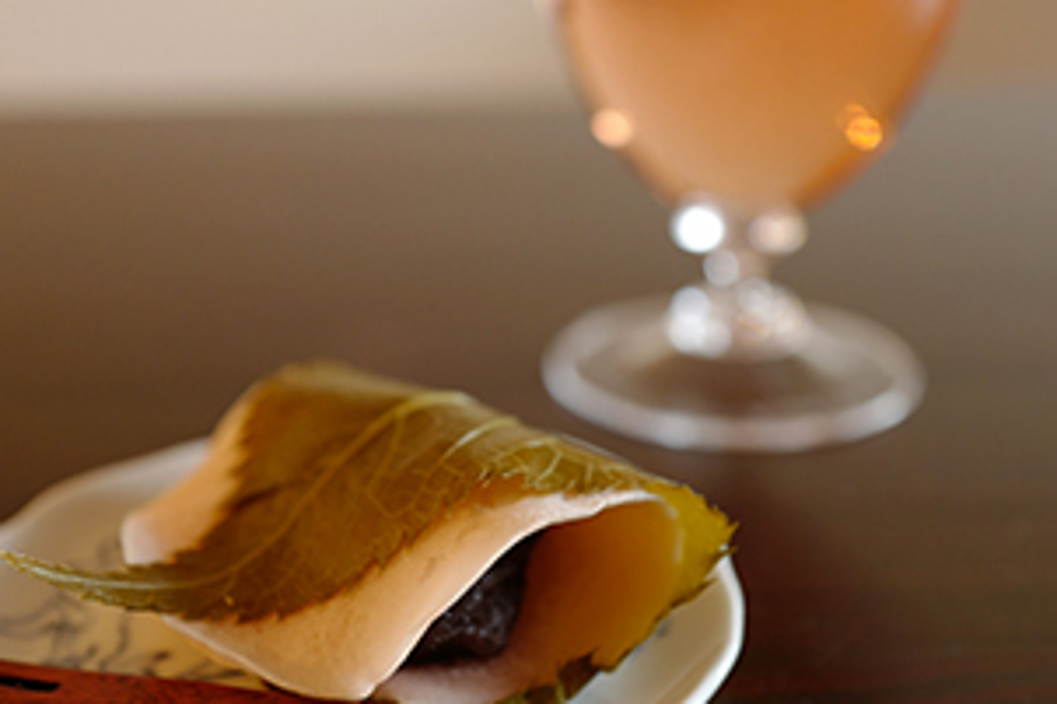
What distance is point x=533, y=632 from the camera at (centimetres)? 38.2 centimeters.
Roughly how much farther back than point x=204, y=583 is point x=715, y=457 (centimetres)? 11.1 centimeters.
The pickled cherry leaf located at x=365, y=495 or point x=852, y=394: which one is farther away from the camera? Point x=852, y=394.
